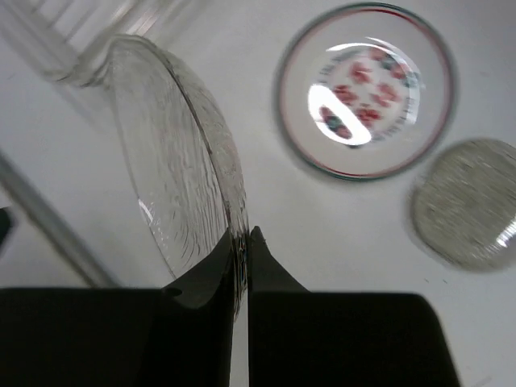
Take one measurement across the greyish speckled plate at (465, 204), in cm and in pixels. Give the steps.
Real size ≈ 15.4 cm
Edge pixels: (462, 141), (462, 268)
Size in the image = 268 - 141 = 127 px
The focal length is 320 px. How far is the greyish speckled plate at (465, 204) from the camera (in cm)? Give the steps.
Distance = focal length * real size / size in the image = 320 * 15.4 / 127 = 38.8 cm
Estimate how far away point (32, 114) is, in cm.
44.5
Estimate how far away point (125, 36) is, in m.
0.421
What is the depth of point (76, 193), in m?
0.442
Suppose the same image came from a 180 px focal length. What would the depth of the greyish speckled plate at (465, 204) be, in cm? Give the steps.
Distance = focal length * real size / size in the image = 180 * 15.4 / 127 = 21.8 cm
